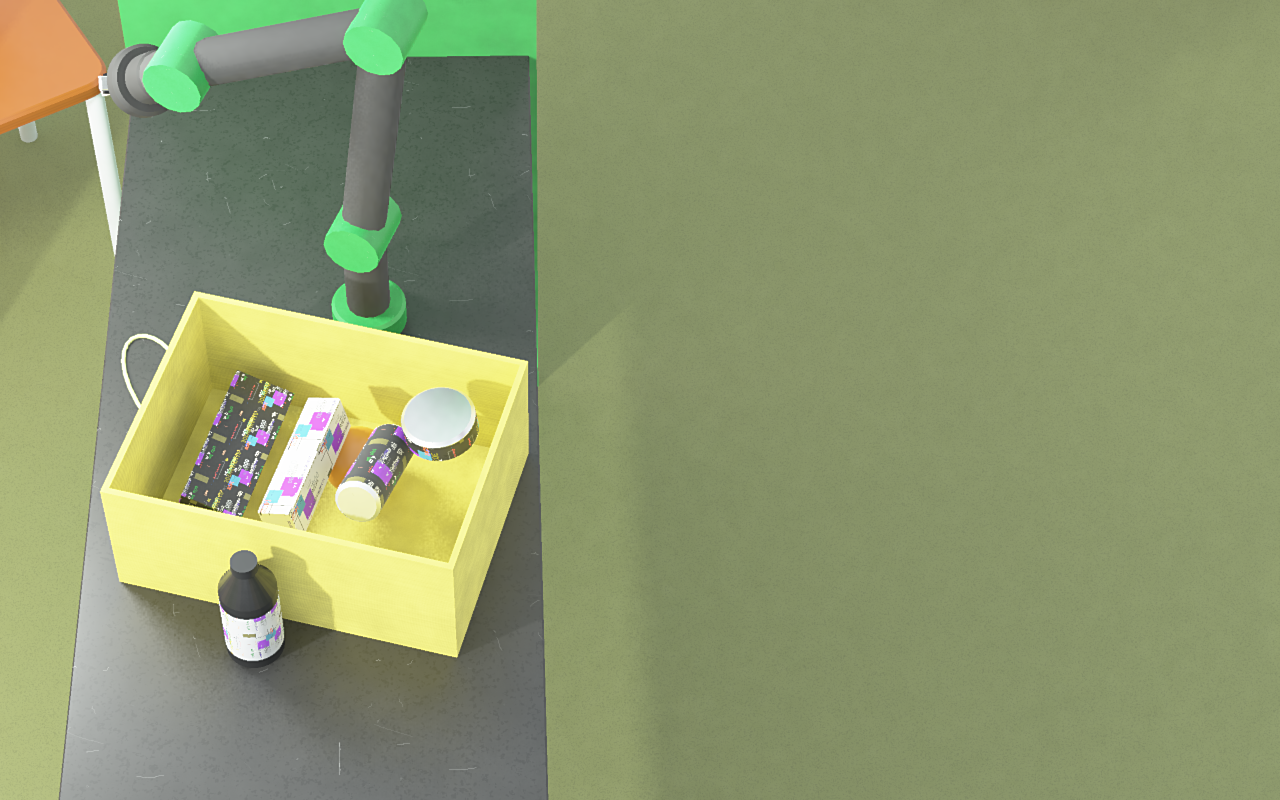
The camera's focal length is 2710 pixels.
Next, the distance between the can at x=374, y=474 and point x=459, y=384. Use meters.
0.19
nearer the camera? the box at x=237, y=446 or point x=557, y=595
box at x=237, y=446
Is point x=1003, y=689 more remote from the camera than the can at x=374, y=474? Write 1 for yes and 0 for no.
1
